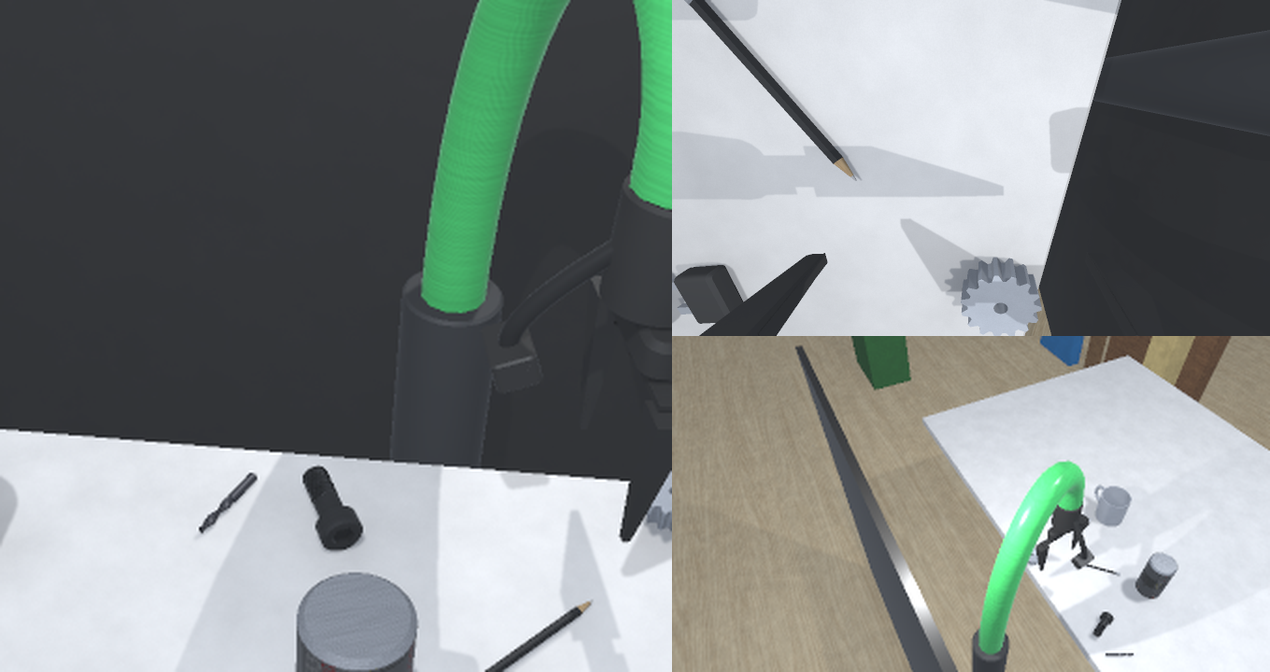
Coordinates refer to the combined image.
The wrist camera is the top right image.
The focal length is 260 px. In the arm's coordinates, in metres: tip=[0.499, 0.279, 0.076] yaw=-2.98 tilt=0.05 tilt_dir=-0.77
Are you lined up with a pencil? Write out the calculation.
Pencil: pixel (768, 83)
Going straight down, the gripper lands at: (964, 199)
Offset right in the image ≈ -0.099 m
Offset up in the image ≈ 0.070 m
Image right, in the arm's axes = (cos(yaw), sin(yaw)) = (cos(-2.98), sin(-2.98)) = (-0.987, -0.161)
Image up, in the arm's axes = (-sin(yaw), cos(yaw)) = (0.161, -0.987)
Move = offset right * image right + offset up * image up = -0.099 * (-0.987, -0.161) + 0.070 * (0.161, -0.987) = (0.109, -0.053) m
Goal = tip + move = (0.499, 0.279) + (0.109, -0.053) = (0.608, 0.226) m
Distance to move = sqrt(0.109^2 + (-0.053)^2) = 0.121 m
Lined up (within 0.02 m)? 0.121 >= 0.02, so no
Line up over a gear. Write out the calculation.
Gear: pixel (1000, 290)
Going straight down, the gripper lands at: (964, 199)
Offset right in the image ≈ 0.022 m
Offset up in the image ≈ -0.052 m
Image right, in the arm's axes = (cos(yaw), sin(yaw)) = (cos(-2.98), sin(-2.98)) = (-0.987, -0.161)
Image up, in the arm's axes = (-sin(yaw), cos(yaw)) = (0.161, -0.987)
Move = offset right * image right + offset up * image up = 0.022 * (-0.987, -0.161) + (-0.052) * (0.161, -0.987) = (-0.030, 0.048) m
Goal = tip + move = (0.499, 0.279) + (-0.030, 0.048) = (0.469, 0.327) m
Distance to move = sqrt((-0.030)^2 + 0.048^2) = 0.057 m
Already lined up (within 0.02 m)? 0.057 >= 0.02, so no
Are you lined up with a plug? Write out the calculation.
Plug: pixel (706, 293)
Going straight down, the gripper lands at: (964, 199)
Offset right in the image ≈ -0.174 m
Offset up in the image ≈ -0.062 m
Image right, in the arm's axes = (cos(yaw), sin(yaw)) = (cos(-2.98), sin(-2.98)) = (-0.987, -0.161)
Image up, in the arm's axes = (-sin(yaw), cos(yaw)) = (0.161, -0.987)
Move = offset right * image right + offset up * image up = -0.174 * (-0.987, -0.161) + (-0.062) * (0.161, -0.987) = (0.162, 0.089) m
Goal = tip + move = (0.499, 0.279) + (0.162, 0.089) = (0.661, 0.368) m
Distance to move = sqrt(0.162^2 + 0.089^2) = 0.185 m
Lined up (within 0.02 m)? 0.185 >= 0.02, so no
